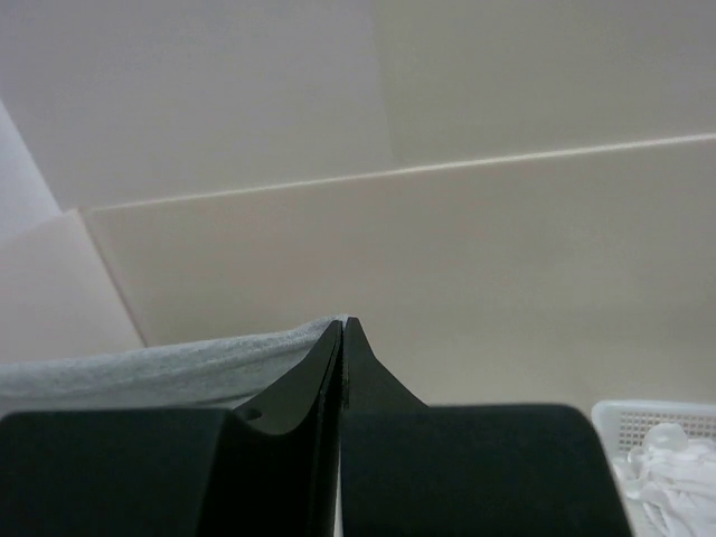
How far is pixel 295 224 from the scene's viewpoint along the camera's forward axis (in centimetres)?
74.8

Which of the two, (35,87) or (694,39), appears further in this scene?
(35,87)

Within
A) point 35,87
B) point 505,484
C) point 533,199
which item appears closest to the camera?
point 505,484

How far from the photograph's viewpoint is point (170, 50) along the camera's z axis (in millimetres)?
670

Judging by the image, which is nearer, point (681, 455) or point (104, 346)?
point (681, 455)

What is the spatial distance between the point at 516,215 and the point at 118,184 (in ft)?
2.34

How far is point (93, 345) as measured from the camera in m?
0.93

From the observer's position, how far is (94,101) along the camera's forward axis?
0.75 metres

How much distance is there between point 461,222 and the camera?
661 mm

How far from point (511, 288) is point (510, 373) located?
178 millimetres

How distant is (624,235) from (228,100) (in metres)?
0.62

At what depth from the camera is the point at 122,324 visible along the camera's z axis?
101.1 centimetres

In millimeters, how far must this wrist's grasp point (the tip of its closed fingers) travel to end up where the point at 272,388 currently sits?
60

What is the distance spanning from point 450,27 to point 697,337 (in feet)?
1.89

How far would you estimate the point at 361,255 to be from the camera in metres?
0.74

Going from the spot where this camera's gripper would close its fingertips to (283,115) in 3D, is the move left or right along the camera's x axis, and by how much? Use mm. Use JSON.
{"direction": "left", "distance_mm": 112}

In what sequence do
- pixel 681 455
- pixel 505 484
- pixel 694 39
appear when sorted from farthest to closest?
pixel 681 455 > pixel 694 39 > pixel 505 484

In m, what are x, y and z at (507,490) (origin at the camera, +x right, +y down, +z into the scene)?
(0.010, 0.015, 0.030)

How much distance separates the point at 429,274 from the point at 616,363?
340 mm

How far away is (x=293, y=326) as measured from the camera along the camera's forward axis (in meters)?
0.86

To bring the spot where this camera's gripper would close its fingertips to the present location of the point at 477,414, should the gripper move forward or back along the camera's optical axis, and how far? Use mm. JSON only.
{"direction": "back", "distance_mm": 116}

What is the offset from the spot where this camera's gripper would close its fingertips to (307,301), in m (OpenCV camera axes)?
(-0.093, 0.035, 0.669)

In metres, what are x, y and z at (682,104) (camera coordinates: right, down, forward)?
(0.383, -0.199, 0.516)

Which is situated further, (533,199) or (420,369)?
(420,369)

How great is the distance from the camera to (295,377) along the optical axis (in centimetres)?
9.6

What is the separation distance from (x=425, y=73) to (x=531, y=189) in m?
0.21

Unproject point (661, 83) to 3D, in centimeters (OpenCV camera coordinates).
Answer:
(35.4, -22.2, 51.0)
